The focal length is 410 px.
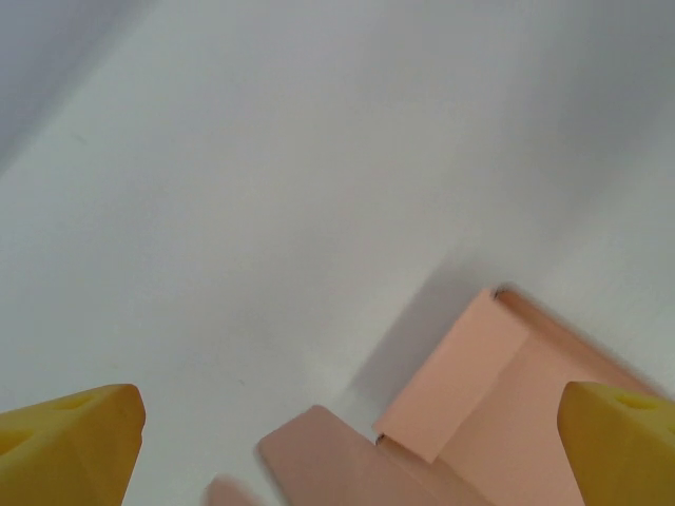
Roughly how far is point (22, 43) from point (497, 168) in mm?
440

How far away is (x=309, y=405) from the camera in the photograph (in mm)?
280

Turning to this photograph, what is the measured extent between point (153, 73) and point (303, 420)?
32.9 cm

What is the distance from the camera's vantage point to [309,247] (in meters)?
0.305

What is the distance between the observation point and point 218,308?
31.1 centimetres

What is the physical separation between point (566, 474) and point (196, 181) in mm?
328

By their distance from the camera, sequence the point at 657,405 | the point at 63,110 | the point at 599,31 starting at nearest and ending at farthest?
the point at 657,405
the point at 599,31
the point at 63,110

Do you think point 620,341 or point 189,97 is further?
point 189,97

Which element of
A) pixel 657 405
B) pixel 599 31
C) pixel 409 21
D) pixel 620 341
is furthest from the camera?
pixel 409 21

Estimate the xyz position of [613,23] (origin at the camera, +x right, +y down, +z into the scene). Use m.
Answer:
(0.196, -0.161, 0.287)

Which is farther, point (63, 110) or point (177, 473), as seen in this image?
point (63, 110)

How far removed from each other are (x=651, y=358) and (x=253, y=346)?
0.824ft

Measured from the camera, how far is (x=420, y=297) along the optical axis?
279mm

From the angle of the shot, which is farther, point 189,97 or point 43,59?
point 43,59

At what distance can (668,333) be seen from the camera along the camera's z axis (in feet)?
0.789

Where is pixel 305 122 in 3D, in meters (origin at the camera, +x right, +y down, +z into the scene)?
(-0.023, -0.103, 0.328)

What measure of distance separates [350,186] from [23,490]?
0.873ft

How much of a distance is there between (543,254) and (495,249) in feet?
0.098

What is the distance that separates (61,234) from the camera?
36.1 cm

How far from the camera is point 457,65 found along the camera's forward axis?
0.309 m

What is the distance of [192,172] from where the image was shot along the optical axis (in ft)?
1.126

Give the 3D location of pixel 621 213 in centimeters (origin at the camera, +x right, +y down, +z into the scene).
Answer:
(18.3, -2.5, 26.0)

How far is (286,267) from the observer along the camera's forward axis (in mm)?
306
